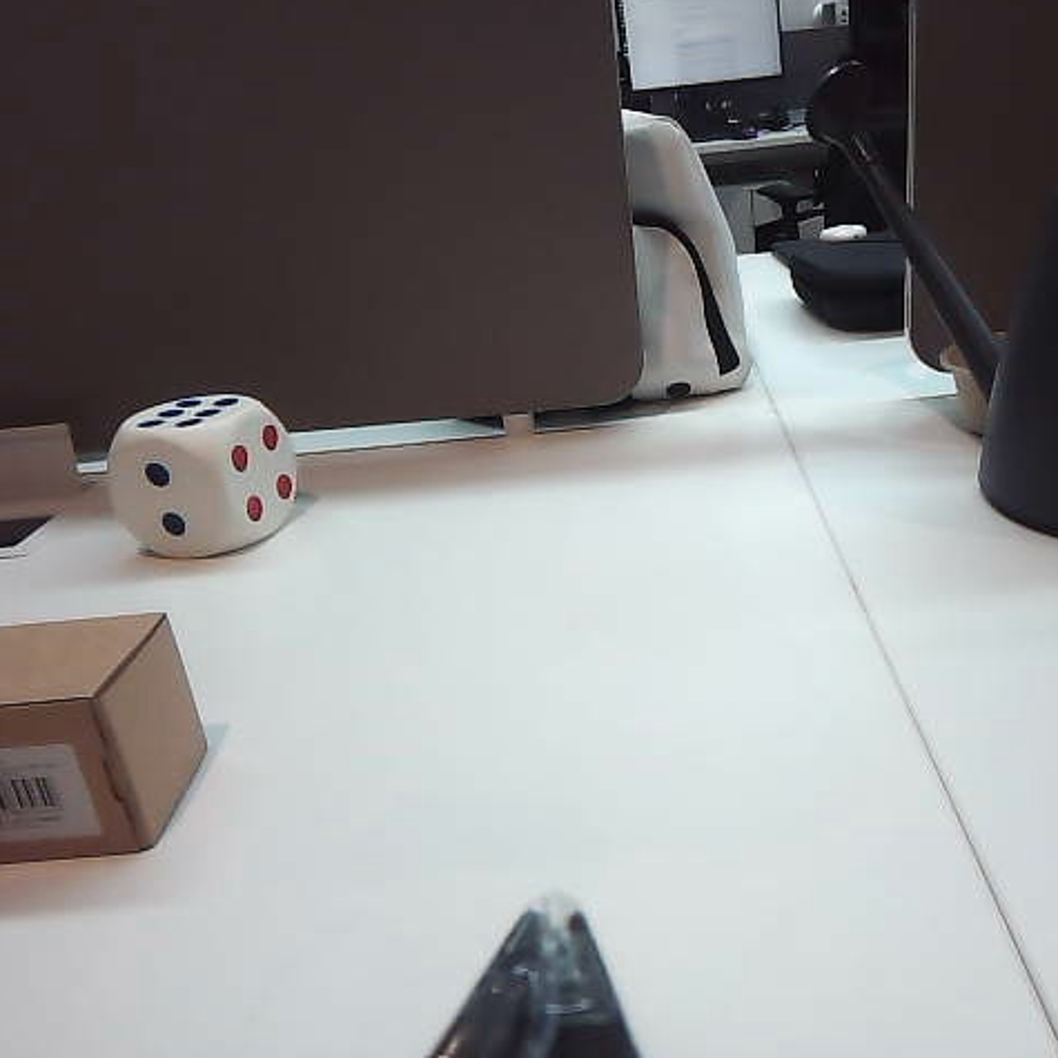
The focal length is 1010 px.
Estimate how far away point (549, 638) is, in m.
0.500
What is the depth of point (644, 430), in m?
0.780
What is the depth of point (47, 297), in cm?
72.3
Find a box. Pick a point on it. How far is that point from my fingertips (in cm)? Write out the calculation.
Where the fingertips would meet: pixel (552, 914), depth ≈ 9.6 cm
Box: pixel (63, 736), depth ≈ 35.8 cm
Ahead = object depth − fingertip depth = 35.8 − 9.6 = 26.2 cm
Right of the fingertips ≈ -19.7 cm
Down from the fingertips ≈ 3.9 cm
Straight-line distance = √(ahead² + right² + down²) = √(26.2² + (-19.7)² + 3.9²) = 33.0 cm
